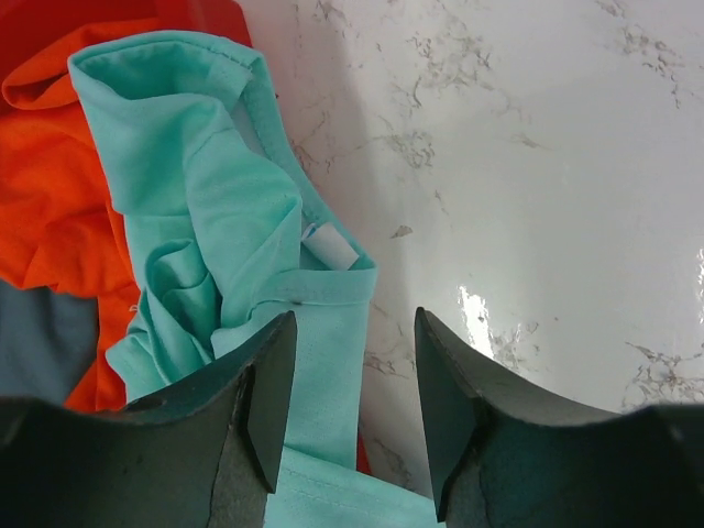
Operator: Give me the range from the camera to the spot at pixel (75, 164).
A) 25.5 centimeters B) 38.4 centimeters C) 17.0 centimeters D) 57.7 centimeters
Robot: A
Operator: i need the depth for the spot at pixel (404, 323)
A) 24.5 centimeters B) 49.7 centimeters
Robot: A
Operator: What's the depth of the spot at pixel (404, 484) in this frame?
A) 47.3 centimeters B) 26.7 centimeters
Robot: B
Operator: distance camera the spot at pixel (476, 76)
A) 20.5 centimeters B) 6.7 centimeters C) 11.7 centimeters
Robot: A
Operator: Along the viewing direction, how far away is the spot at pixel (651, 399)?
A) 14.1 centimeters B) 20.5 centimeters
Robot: B
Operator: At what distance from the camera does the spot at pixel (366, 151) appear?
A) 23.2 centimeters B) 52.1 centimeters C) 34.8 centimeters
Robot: A
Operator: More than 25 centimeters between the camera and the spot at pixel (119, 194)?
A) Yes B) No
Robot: B
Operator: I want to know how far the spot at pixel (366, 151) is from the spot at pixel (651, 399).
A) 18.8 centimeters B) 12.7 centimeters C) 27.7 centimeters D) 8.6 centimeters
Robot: A
